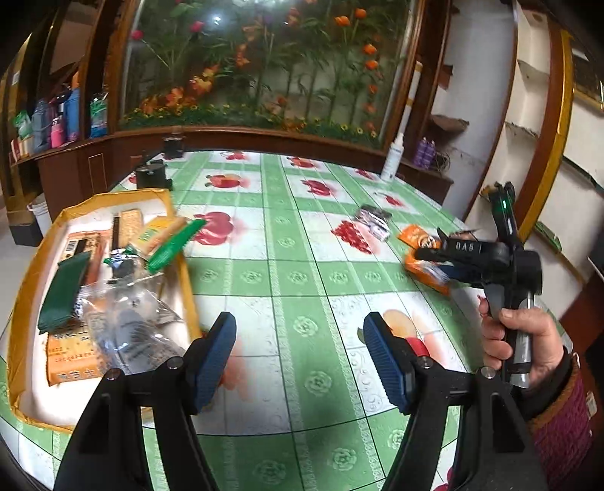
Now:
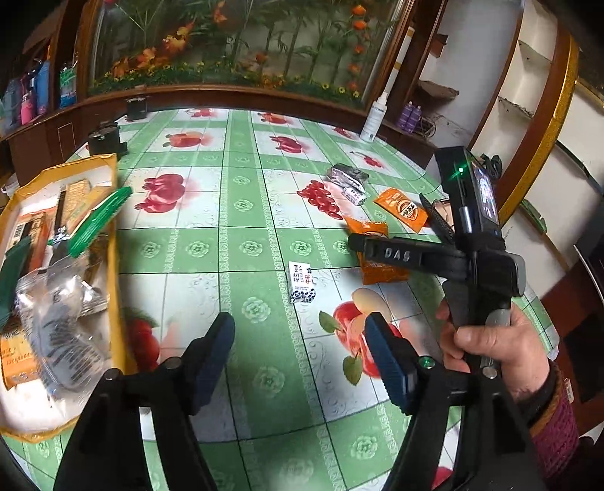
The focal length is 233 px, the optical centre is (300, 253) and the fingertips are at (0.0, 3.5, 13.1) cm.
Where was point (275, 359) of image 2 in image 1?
[323, 365]
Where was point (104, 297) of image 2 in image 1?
[171, 310]
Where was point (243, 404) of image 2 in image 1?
[297, 402]
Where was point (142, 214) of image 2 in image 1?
[196, 245]
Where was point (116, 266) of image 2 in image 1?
[190, 285]
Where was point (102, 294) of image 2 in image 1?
[168, 308]
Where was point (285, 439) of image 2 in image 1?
[332, 431]
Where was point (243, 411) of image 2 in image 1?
[297, 408]
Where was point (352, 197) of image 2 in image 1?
[378, 234]
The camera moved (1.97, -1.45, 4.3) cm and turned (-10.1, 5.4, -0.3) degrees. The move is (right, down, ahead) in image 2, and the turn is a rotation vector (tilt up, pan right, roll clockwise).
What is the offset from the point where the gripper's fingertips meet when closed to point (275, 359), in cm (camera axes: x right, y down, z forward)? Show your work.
Match in image 1: (323, 365)
Lens distortion: small
Corrected for the turn = (323, 365) rotated by (10.1, -5.4, 0.3) degrees = (300, 318)
Shift in y = 318 - 359 = -41 px
Pixels from centre = 318 - 253 = 65 px
Depth = (focal length * move down - pixels from centre * move ahead) / shift = (233 * (-1.45) - 65 * 4.3) / (-41) = (-337.85 - 279.5) / (-41) = -617.35 / (-41) = 15.1 cm
Right of the camera ≈ -1.7 cm
Down from the camera ≈ 7.5 cm
From the fingertips = (right, down, depth) - fingertips = (-1.7, 7.5, 15.1) - (0.0, 3.5, 13.1) = (-1.7, 4.0, 2.0) cm
Between the fingers? no
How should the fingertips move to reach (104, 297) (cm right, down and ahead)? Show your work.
Match in image 1: (171, 310)
Lens distortion: too large to triangulate
Estimated depth ≈ 12.8 cm
Right of the camera ≈ -14.9 cm
Down from the camera ≈ 3.3 cm
From the fingertips = (right, down, depth) - fingertips = (-14.9, 3.3, 12.8) - (0.0, 3.5, 13.1) = (-14.9, -0.2, -0.3) cm
Between the fingers? no
